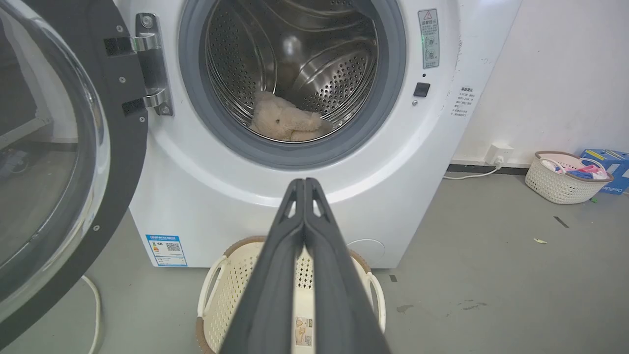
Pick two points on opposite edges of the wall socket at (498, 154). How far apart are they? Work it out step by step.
True size: about 11.0 cm
Edge pixels: (493, 165), (504, 143)
Size in the image = sqrt((504 - 493)^2 + (165 - 143)^2) = 25 px
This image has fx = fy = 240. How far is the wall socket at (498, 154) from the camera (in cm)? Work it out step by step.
Distance = focal length * true size / size in the image = 240 * 11.0 / 25 = 105.6 cm
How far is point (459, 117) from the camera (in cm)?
39.4
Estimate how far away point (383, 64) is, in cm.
37.6
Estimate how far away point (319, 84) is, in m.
0.725
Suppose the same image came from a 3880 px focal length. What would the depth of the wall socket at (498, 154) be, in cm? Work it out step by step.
Distance = focal length * true size / size in the image = 3880 * 11.0 / 25 = 1707.2 cm
